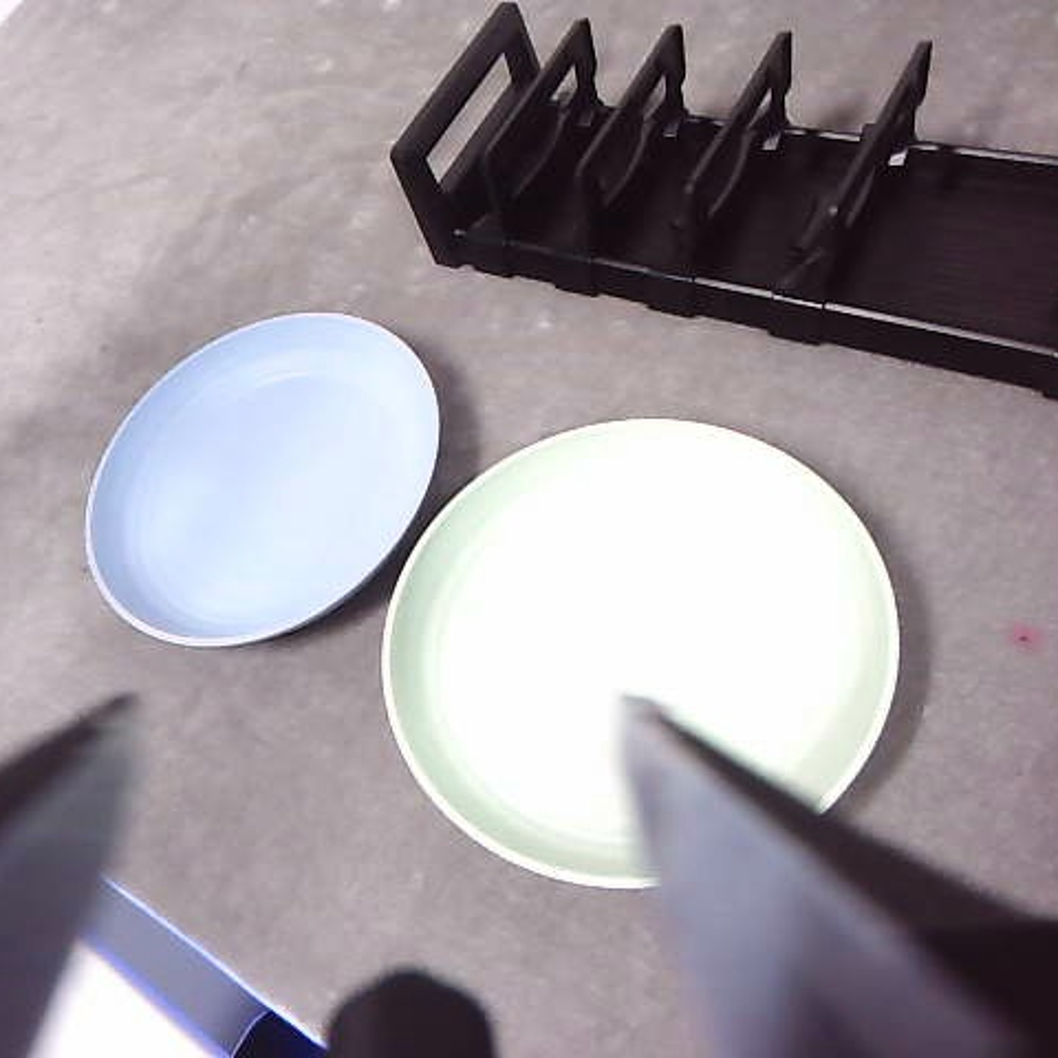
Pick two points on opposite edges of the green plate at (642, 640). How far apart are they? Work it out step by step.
Physical size ≈ 20.0 cm
Edge pixels: (400, 747), (873, 542)
Size in pixels = √((873 - 400)² + (747 - 542)²) = 516 px
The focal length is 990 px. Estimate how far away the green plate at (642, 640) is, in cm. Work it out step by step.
Distance = focal length · physical size / size in pixels = 990 · 20.0 / 516 = 38.4 cm
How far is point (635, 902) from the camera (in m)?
0.365
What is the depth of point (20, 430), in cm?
62.1
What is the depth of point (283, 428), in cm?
54.6
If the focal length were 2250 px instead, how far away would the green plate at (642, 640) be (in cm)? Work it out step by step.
Distance = focal length · physical size / size in pixels = 2250 · 20.0 / 516 = 87.2 cm
